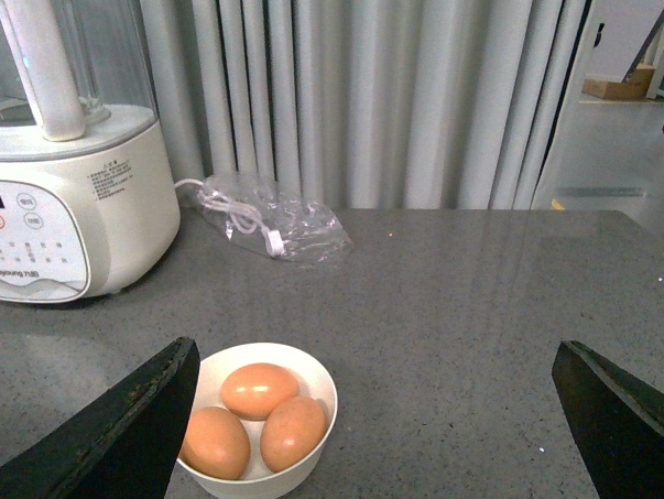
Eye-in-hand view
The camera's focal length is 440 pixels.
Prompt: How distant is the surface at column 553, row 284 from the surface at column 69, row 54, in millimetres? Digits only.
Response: 545

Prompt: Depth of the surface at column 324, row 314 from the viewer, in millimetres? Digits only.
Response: 457

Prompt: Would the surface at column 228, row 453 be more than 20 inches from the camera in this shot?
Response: no

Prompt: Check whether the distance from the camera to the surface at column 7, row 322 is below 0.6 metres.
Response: yes

